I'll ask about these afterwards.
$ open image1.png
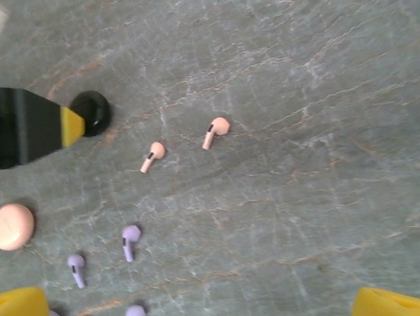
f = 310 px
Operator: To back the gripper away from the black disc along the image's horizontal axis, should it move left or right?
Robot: right
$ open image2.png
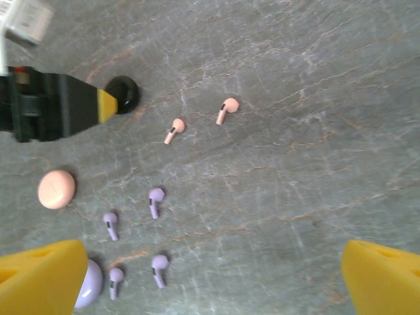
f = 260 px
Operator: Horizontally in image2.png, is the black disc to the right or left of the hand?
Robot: left
